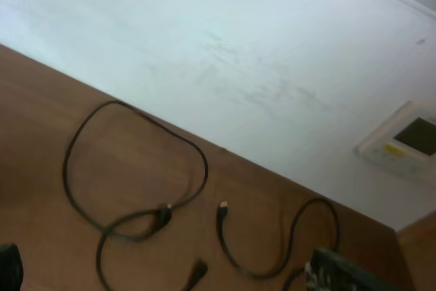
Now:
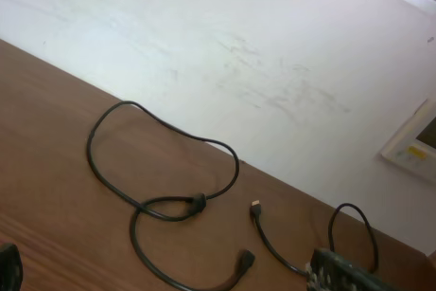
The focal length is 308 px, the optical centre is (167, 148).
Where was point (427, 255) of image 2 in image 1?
[396, 230]
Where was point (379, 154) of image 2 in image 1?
[356, 149]
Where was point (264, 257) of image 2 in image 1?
[219, 262]
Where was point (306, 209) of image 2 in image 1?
[278, 199]
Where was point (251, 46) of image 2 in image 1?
[227, 45]
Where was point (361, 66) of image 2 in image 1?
[344, 67]
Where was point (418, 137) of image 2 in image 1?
[395, 137]
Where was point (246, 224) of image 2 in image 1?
[210, 227]
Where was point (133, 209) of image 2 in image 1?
[101, 234]
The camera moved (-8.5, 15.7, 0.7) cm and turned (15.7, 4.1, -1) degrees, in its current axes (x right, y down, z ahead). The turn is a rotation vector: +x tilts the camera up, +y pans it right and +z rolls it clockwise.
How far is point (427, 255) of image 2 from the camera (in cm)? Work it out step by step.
Match in image 1: (396, 230)
Lens distortion: small
With the camera's turn undone = (396, 230) rotated by (-15.7, -4.1, 1) degrees = (386, 327)
Shift in y = 327 − 255 = 72 px
Pixels from centre = 327 − 148 = 179 px
Depth = (focal length × move down − pixels from centre × move ahead) ÷ shift = (308 × 15.7 − 179 × 0.7) ÷ 72 = (4835.6 − 125.3) ÷ 72 = 4710.3 ÷ 72 = 65.4 cm
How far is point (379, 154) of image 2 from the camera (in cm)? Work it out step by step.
Match in image 1: (356, 149)
Lens distortion: small
With the camera's turn undone = (356, 149) rotated by (-15.7, -4.1, 1) degrees = (333, 237)
Shift in y = 237 − 154 = 83 px
Pixels from centre = 237 − 148 = 89 px
Depth = (focal length × move down − pixels from centre × move ahead) ÷ shift = (308 × 15.7 − 89 × 0.7) ÷ 83 = (4835.6 − 62.3) ÷ 83 = 4773.3 ÷ 83 = 57.5 cm
